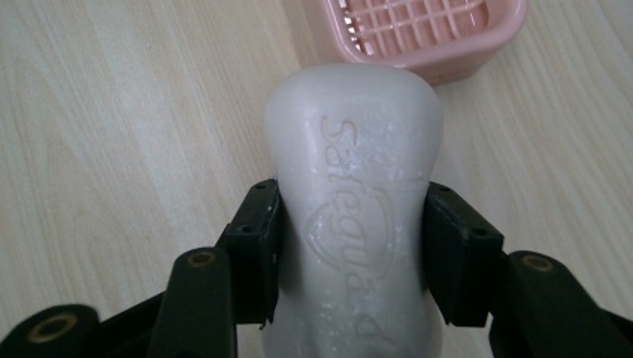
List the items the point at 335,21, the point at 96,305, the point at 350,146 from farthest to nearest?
the point at 96,305
the point at 335,21
the point at 350,146

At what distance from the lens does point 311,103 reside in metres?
0.074

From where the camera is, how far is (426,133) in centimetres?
7.7

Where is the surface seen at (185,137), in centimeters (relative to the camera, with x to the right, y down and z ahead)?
(-6.3, -2.0, 15.8)

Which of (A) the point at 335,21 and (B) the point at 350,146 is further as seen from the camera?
(A) the point at 335,21

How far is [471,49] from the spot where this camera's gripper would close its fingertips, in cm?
8.3

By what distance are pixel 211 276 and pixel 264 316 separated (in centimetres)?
1.9

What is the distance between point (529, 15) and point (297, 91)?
0.536 feet

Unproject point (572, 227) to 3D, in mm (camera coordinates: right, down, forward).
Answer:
(129, 25, 161)

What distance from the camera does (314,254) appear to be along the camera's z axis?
7.4 cm

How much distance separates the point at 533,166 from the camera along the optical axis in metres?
0.164

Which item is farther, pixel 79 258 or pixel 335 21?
pixel 79 258

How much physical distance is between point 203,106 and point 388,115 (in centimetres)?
11.3

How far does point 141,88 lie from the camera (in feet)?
0.522

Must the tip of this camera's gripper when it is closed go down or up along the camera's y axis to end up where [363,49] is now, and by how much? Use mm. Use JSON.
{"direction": "up", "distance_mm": 58}

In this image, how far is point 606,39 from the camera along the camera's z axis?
0.554 feet

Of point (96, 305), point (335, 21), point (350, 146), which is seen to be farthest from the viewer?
point (96, 305)

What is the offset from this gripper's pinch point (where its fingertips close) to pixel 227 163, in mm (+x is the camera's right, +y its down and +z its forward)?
(-52, -14, 45)

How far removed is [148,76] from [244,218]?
0.408ft

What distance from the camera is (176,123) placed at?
0.519 feet

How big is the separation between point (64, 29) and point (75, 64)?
0.019 meters

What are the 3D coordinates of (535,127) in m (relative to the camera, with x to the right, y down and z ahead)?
(0.112, -0.026, 0.165)

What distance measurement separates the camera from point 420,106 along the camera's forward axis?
0.250ft

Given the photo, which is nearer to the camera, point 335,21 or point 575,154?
point 335,21

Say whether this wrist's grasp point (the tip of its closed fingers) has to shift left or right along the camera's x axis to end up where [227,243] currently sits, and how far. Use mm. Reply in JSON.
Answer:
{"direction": "left", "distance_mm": 27}

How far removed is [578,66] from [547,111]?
0.098 ft

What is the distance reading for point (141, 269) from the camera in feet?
0.501
